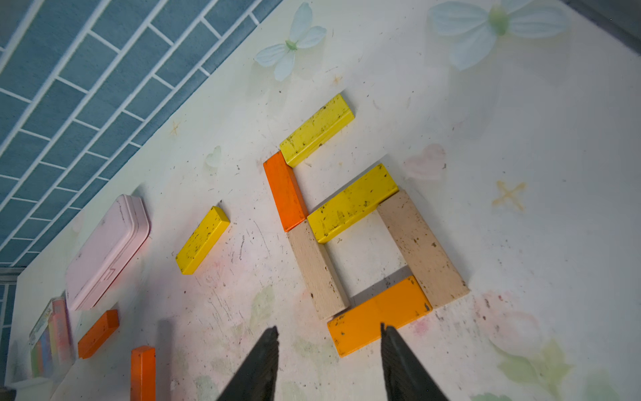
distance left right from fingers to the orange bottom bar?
Right: 4.5 centimetres
